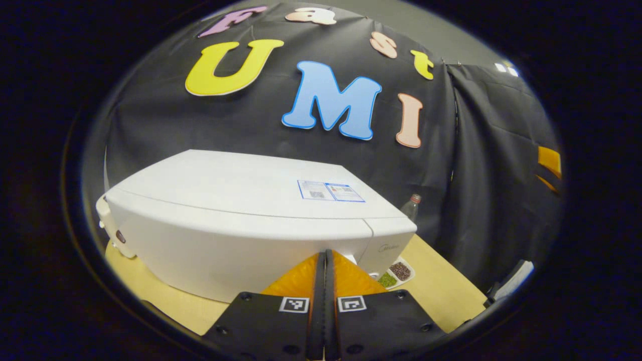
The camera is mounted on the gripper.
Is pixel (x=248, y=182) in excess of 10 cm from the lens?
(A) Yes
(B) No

A

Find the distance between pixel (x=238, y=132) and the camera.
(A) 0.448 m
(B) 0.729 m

A

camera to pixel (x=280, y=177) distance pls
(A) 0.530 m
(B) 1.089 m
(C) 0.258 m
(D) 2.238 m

C

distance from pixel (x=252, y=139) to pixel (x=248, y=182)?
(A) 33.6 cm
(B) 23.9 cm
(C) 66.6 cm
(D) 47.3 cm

A

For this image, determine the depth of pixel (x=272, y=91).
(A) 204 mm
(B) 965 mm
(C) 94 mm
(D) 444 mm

D

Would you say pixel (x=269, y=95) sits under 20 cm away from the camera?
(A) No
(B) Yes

A

